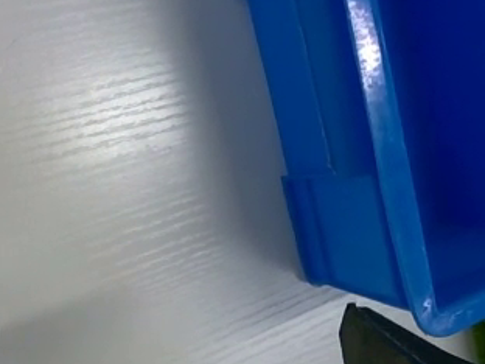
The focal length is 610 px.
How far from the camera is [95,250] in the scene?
24.1 centimetres

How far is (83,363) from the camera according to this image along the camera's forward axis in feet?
0.785

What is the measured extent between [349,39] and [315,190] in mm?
75

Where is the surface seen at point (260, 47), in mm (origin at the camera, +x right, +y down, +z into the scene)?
(7, -57, 269)

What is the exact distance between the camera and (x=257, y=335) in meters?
0.274

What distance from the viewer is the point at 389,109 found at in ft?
0.667

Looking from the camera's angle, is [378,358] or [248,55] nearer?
[378,358]

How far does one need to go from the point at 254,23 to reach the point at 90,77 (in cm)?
7.4

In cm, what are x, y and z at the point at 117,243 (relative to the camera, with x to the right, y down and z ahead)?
(-5.1, 2.5, 24.5)

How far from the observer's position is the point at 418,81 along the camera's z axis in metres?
0.306

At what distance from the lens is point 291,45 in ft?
0.792

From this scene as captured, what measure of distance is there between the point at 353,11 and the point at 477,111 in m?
0.110

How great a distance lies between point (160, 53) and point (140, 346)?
12.2 cm

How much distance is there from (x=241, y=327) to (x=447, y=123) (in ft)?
0.444

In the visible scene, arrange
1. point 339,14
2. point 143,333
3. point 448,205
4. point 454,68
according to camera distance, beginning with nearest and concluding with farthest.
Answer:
point 339,14, point 143,333, point 454,68, point 448,205

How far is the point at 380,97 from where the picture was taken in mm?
202

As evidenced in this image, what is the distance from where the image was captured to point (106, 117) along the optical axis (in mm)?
243

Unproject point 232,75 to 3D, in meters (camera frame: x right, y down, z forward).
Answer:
(-0.005, -0.045, 0.267)

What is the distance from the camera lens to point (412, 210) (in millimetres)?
208

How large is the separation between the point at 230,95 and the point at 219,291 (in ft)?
0.279

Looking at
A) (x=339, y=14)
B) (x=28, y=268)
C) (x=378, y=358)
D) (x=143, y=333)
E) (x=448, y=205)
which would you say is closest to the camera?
(x=378, y=358)

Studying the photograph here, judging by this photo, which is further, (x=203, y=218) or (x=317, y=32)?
(x=203, y=218)

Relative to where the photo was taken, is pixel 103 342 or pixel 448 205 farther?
pixel 448 205
